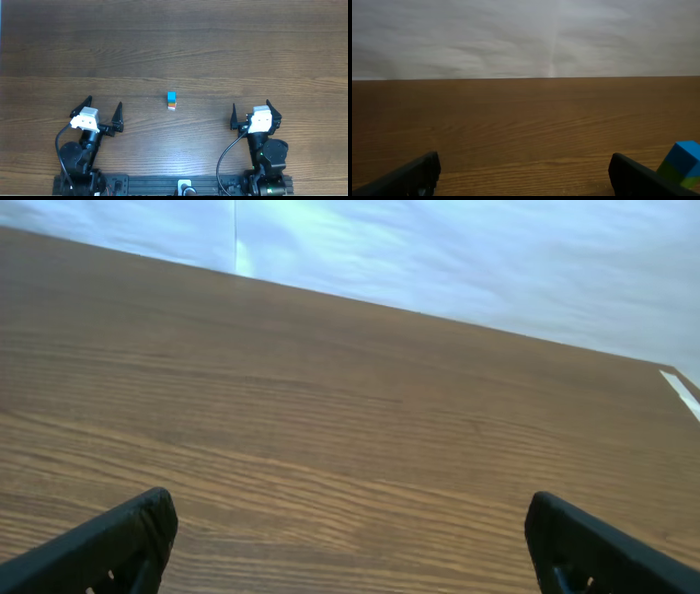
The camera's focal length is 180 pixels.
Could you work out how far sideways the hand must move to line up with the blue cube near (682, 156)? Use a full sentence.
Answer: The arm's lateral step to align the jaws with the blue cube near (682, 156) is 0.162 m to the right.
How far is it, along the gripper's heading, from the fingertips to the blue cube near (682, 156)? Use a full sentence.
Answer: Measured along the approach axis, the fingertips are short of the blue cube near (682, 156) by 0.075 m.
